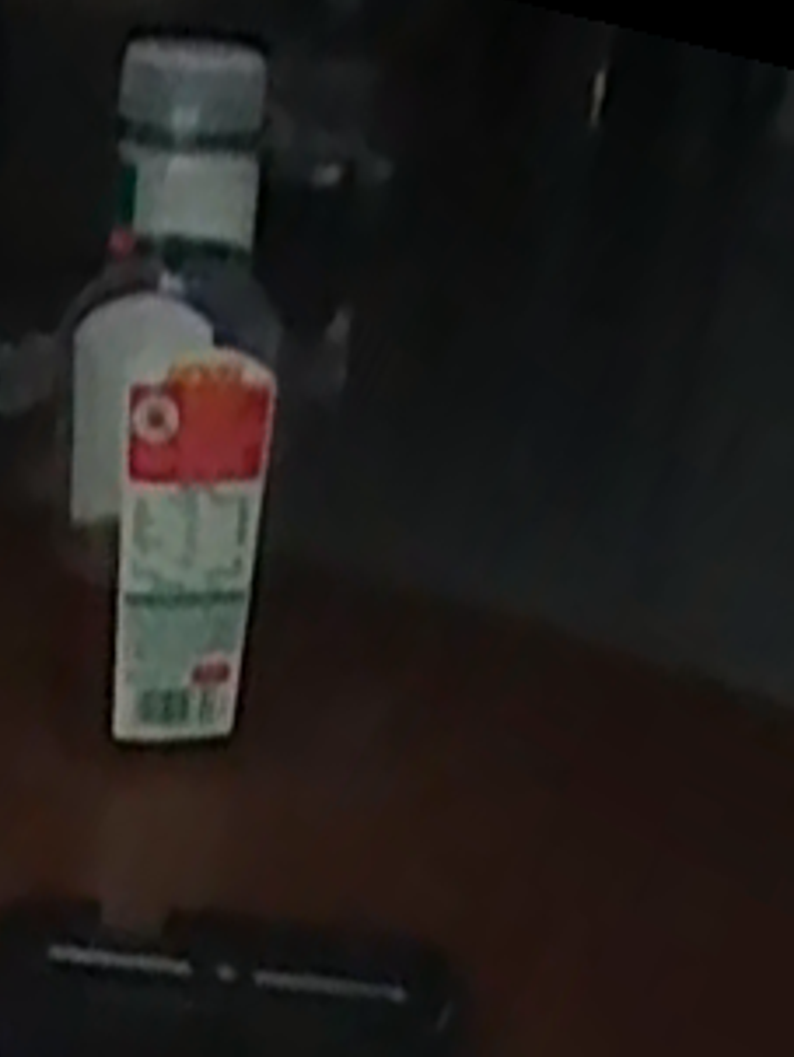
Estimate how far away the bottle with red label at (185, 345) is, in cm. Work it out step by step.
Edges: (172, 32), (172, 741)
True span ≈ 20.1 cm
Span in pixels = 741 − 32 = 709 px
Focal length ≈ 2300 px
Depth = focal length × true span ÷ span in pixels = 2300 × 20.1 ÷ 709 = 65.2 cm
